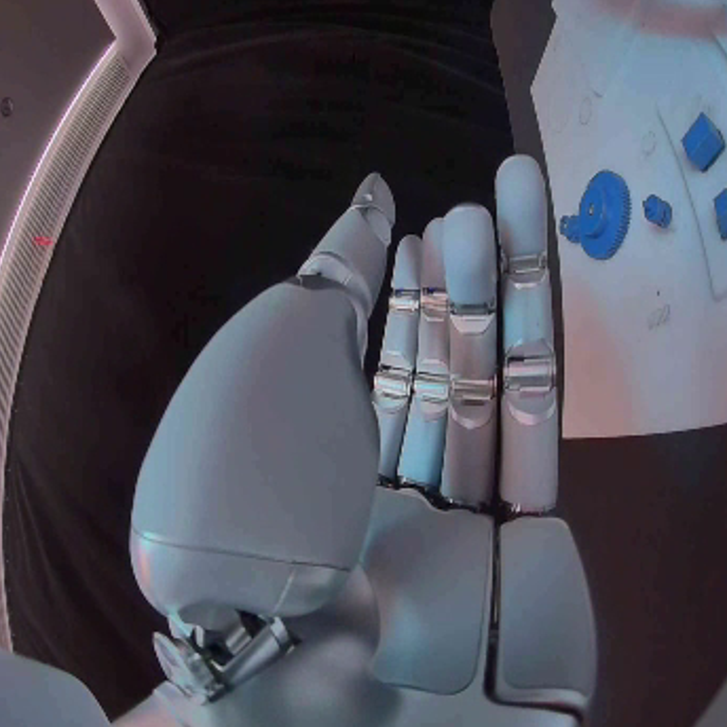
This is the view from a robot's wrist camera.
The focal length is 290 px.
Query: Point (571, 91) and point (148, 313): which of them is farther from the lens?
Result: point (148, 313)
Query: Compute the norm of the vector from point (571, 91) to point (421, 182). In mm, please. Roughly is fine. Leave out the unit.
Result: 576
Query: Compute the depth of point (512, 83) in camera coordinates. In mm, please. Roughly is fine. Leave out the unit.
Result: 345
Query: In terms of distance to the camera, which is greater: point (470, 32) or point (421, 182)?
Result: point (470, 32)
